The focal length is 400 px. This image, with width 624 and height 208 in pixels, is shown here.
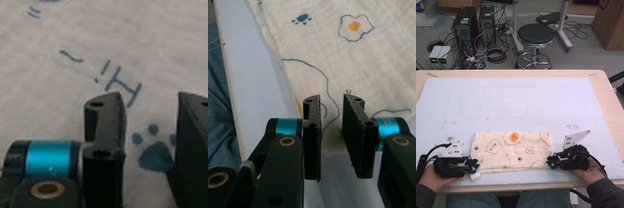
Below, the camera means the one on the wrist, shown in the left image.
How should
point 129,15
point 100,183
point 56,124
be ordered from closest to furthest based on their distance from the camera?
point 100,183 → point 56,124 → point 129,15

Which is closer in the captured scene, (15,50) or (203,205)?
(203,205)

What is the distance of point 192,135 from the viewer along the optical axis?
85mm

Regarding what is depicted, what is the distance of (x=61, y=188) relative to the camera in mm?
70

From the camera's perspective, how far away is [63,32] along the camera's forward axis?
0.459ft

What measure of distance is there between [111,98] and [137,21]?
0.06m

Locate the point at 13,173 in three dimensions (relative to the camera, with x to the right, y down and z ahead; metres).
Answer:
(-0.018, 0.014, 0.082)

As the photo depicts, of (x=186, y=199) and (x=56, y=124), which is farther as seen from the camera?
(x=56, y=124)

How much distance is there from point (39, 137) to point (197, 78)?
0.06 metres

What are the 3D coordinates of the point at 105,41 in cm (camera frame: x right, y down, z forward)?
(0.1, -2.2, 14.0)

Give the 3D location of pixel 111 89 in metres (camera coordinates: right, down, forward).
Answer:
(0.002, -0.005, 0.131)

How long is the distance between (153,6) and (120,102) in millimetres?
65

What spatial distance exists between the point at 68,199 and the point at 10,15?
0.09 meters

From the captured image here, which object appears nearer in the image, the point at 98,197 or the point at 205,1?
the point at 98,197

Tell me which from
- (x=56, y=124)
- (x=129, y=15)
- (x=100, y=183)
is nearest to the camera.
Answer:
(x=100, y=183)

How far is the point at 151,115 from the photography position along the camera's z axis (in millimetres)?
124

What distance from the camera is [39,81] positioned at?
129 millimetres

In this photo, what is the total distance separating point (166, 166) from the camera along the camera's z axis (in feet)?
0.34

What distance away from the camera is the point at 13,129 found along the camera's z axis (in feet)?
0.39

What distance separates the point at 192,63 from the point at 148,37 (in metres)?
0.02

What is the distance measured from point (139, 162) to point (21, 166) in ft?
0.11

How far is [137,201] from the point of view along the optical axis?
94 millimetres

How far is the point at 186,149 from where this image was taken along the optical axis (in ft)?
0.29
